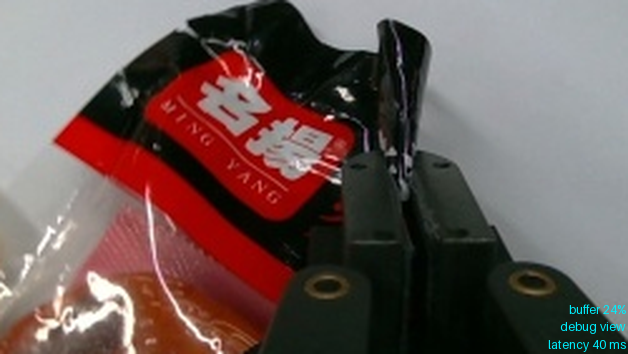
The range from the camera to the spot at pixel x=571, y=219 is 4.8 inches.
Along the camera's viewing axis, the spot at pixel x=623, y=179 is 4.9 inches out.
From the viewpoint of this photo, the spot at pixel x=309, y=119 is 4.1 inches away.
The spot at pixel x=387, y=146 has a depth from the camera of 3.9 inches.
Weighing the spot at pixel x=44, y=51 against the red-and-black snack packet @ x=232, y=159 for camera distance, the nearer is the red-and-black snack packet @ x=232, y=159.
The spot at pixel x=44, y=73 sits 6.2 inches from the camera.
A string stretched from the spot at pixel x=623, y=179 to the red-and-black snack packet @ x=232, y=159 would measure 3.6 inches.
